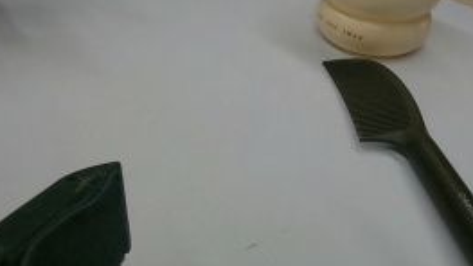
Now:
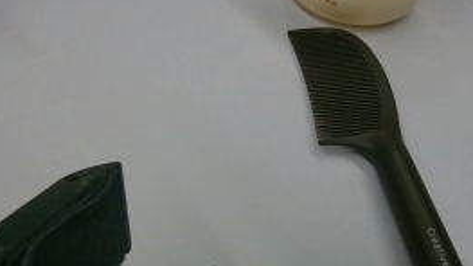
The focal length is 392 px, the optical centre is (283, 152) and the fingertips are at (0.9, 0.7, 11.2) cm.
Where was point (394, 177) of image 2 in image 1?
[425, 160]
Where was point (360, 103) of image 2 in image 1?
[389, 110]
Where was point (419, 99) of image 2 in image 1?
[439, 109]
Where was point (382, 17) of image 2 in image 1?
[400, 48]
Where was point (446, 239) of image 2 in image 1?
out of view
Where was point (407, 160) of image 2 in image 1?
[435, 148]
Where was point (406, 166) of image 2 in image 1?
[434, 152]
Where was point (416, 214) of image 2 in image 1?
[447, 185]
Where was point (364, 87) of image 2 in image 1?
[391, 98]
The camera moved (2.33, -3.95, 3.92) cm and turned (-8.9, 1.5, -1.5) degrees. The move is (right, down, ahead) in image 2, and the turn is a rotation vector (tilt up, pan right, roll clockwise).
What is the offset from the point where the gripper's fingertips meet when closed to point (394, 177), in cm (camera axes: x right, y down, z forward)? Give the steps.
Same point in image 1: (425, 160)
Lens distortion: small
With the camera's turn undone = (425, 160) rotated by (8.9, -1.5, 1.5) degrees = (415, 103)
Disparity in y = 103 - 177 = -74 px
Pixels from centre = 103 - 152 = -49 px
Depth = (focal length * move down - pixels from centre * move ahead) / disparity = (392 * (-3.95) - (-49) * 3.92) / (-74) = (-1548.4 - (-192.08)) / (-74) = -1356.32 / (-74) = 18.3 cm
Right of the camera = (x - centre x) * depth / focal length = (394 - 283) * 18.3 / 392 = 5.2 cm
Down from the camera = (y - centre y) * depth / focal length = (177 - 152) * 18.3 / 392 = 1.2 cm
Offset = (right, down, depth) - fingertips = (5.2, 1.2, 18.3) - (0.9, 0.7, 11.2) = (4.3, 0.5, 7.1) cm
Between the fingers? no
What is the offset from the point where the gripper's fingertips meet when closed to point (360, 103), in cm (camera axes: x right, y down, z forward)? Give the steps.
Same point in image 1: (389, 110)
Lens distortion: small
With the camera's turn undone = (389, 110) rotated by (8.9, -1.5, 1.5) degrees = (383, 50)
Disparity in y = 50 - 103 = -53 px
Pixels from centre = 50 - 152 = -102 px
Depth = (focal length * move down - pixels from centre * move ahead) / disparity = (392 * (-3.95) - (-102) * 3.92) / (-53) = (-1548.4 - (-399.84)) / (-53) = -1148.56 / (-53) = 21.7 cm
Right of the camera = (x - centre x) * depth / focal length = (360 - 283) * 21.7 / 392 = 4.3 cm
Down from the camera = (y - centre y) * depth / focal length = (103 - 152) * 21.7 / 392 = -2.7 cm
Offset = (right, down, depth) - fingertips = (4.3, -2.7, 21.7) - (0.9, 0.7, 11.2) = (3.4, -3.4, 10.5) cm
Between the fingers? no
